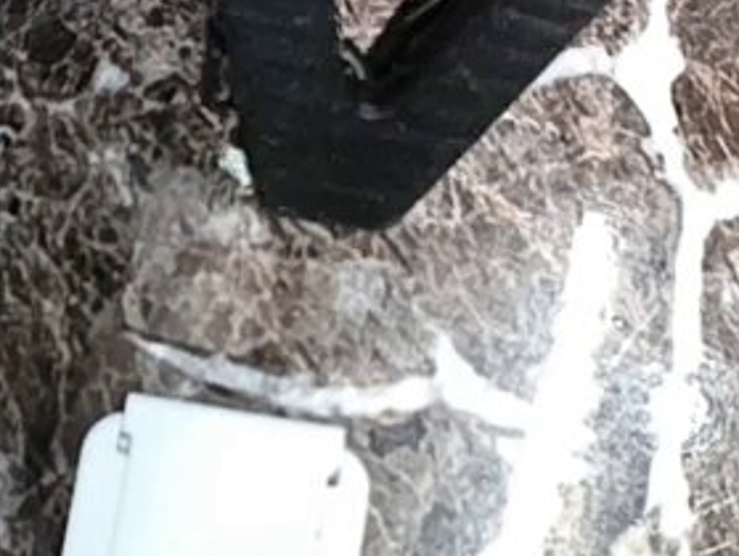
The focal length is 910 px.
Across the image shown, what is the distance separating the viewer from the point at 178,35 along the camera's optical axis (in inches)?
5.47

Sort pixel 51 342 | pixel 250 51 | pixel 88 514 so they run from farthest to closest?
pixel 51 342
pixel 88 514
pixel 250 51

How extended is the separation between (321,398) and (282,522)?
29 millimetres

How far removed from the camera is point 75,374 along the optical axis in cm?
12.3

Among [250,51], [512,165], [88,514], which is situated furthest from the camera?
[512,165]

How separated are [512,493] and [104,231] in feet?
0.237

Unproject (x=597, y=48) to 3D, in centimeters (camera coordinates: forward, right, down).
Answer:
(15.5, 4.1, -3.9)

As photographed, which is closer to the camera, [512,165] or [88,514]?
[88,514]

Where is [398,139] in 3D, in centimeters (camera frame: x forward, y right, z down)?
(8.2, 0.3, -1.3)

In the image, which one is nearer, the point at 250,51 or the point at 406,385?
the point at 250,51

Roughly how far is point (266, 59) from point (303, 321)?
0.063 meters

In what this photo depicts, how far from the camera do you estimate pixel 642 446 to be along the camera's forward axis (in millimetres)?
140

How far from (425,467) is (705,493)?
1.93 inches

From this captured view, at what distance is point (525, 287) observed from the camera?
142 millimetres

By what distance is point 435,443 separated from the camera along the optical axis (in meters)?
0.133

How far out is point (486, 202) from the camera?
0.143 meters

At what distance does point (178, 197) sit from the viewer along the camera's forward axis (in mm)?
133

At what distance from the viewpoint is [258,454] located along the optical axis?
4.15 inches

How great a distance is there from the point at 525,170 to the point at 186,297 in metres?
0.058

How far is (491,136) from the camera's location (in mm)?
146

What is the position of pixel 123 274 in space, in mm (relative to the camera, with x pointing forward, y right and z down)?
(128, -36, 0)
